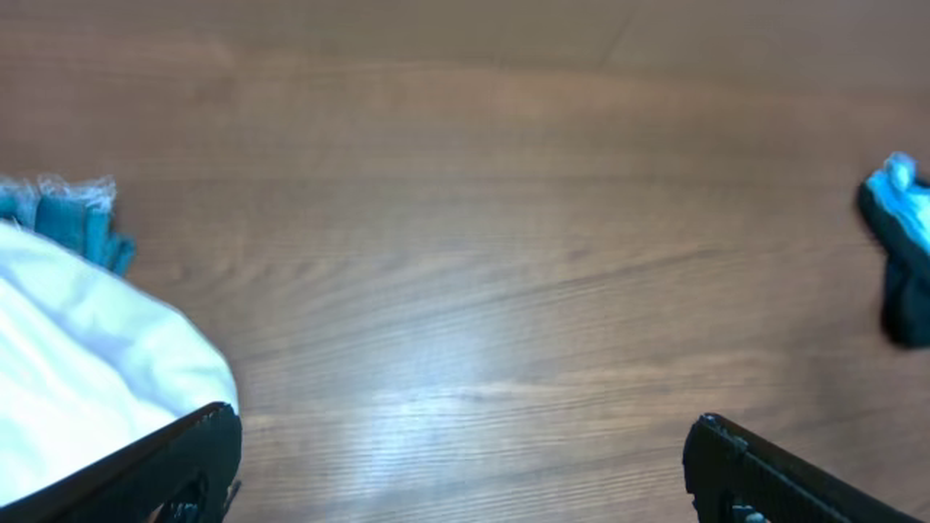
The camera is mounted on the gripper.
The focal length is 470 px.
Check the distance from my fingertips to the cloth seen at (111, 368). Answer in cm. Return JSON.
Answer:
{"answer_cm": 25.3}
